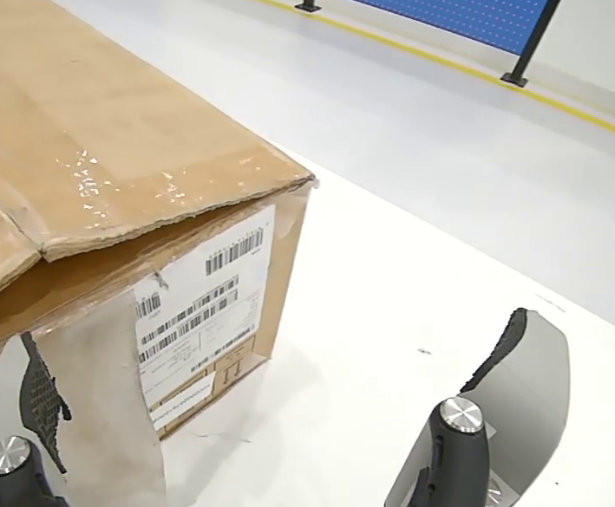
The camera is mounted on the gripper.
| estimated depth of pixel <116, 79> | 22 cm |
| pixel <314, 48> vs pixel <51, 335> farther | pixel <314, 48> |
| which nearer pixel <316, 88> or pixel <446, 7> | pixel <316, 88> |
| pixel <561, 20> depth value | 233 cm |
